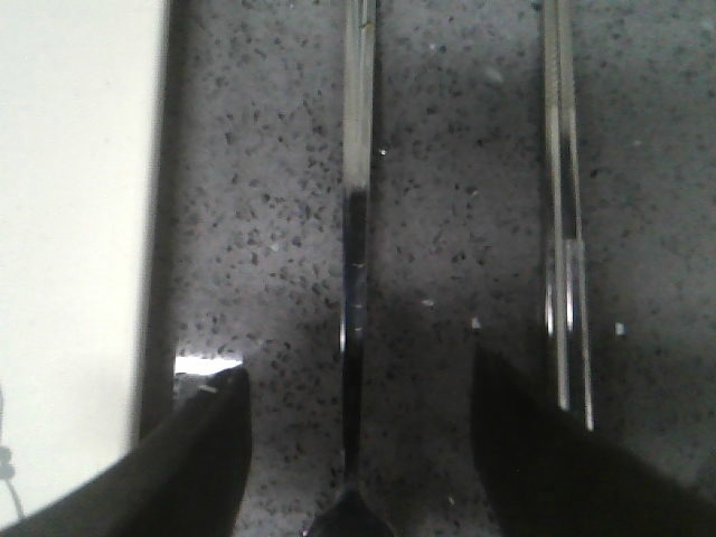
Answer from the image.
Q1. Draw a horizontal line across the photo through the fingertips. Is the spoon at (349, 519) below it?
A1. Yes.

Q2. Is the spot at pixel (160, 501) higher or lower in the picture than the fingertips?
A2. Lower.

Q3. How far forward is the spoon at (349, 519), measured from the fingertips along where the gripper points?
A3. 6 mm.

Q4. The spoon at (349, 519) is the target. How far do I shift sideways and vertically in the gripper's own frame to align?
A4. Left: 4 mm, down: 37 mm.

